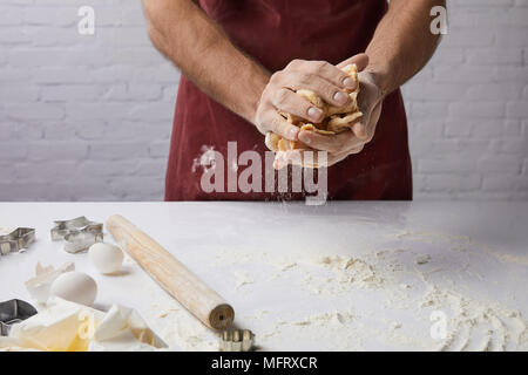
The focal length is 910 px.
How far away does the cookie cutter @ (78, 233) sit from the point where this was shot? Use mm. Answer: 1279 mm.
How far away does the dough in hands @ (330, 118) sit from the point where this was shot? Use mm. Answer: 1252 mm.
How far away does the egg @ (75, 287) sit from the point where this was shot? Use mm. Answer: 1073 mm.
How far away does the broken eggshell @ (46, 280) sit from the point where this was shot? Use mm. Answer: 1130 mm.
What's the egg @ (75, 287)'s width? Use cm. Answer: 3.6 cm.
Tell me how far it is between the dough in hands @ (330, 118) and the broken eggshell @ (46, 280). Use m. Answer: 0.437 m.
